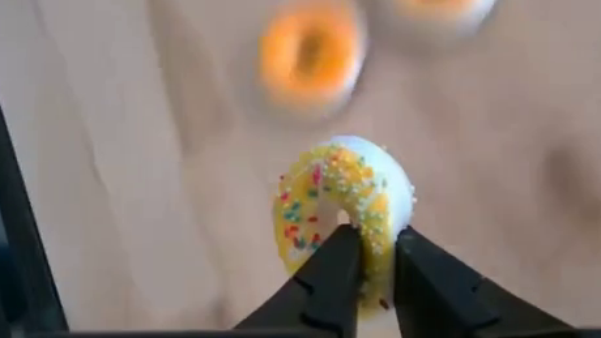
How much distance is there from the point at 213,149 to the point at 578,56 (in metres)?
0.17

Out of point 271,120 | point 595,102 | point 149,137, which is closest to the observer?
point 595,102

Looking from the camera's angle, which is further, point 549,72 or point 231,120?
point 231,120

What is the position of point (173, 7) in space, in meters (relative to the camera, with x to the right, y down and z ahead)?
(-0.069, -0.088, 0.236)

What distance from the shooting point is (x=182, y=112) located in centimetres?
22.6

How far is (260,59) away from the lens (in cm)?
21.3

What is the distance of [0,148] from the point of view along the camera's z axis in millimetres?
271

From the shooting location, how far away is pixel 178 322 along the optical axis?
0.21 m

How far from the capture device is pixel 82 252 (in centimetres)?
24.1

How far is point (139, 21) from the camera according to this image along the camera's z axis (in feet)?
0.80

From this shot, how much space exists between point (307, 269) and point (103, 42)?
0.23 meters

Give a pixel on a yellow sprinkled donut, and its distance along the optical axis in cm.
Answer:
(340, 205), 10.4 cm

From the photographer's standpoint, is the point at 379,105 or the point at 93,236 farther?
the point at 93,236

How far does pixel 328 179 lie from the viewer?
4.20 inches

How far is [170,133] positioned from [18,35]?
0.444ft

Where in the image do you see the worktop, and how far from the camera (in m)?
[593,219], 0.152 m

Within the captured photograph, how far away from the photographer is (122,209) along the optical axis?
0.768 feet

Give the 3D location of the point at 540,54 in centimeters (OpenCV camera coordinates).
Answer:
(9.9, -4.7, 16.5)

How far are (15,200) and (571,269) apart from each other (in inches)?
11.55
